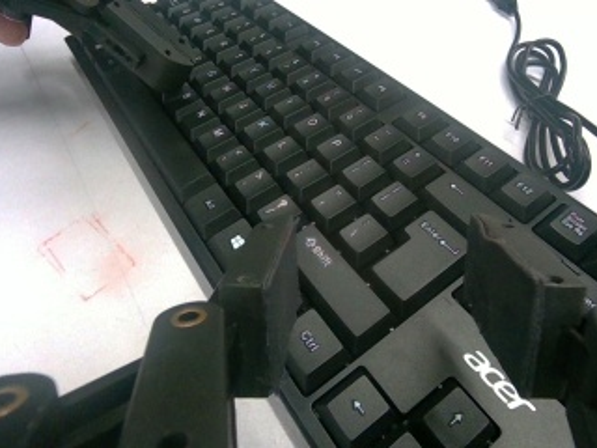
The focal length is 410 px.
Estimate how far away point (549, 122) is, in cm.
19.1
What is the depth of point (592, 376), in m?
0.066
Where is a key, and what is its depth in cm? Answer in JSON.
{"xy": [351, 307], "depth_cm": 13.2}
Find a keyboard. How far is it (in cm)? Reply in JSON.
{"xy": [293, 135], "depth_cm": 18.6}
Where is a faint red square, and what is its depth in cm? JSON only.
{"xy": [86, 256], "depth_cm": 17.3}
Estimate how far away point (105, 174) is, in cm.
20.4
